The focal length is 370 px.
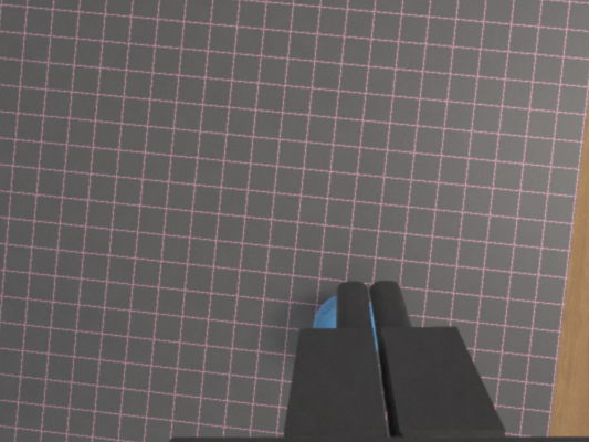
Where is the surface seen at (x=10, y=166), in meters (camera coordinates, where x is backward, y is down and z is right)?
(-0.356, -0.051, -0.255)

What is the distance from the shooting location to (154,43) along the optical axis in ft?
1.090

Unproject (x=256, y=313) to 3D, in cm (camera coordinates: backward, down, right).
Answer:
(-33.8, 8.2, -3.2)

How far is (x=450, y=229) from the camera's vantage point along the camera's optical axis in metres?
0.312

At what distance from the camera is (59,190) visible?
1.155 feet

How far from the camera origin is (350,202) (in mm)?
321

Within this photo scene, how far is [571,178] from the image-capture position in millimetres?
296

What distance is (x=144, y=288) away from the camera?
0.349 m

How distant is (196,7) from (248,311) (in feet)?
0.901

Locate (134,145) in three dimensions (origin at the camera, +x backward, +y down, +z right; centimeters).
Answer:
(-34.1, -6.9, -14.2)

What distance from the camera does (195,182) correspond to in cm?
33.6

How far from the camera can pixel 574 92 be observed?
290 mm

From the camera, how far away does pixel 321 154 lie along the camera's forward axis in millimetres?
321
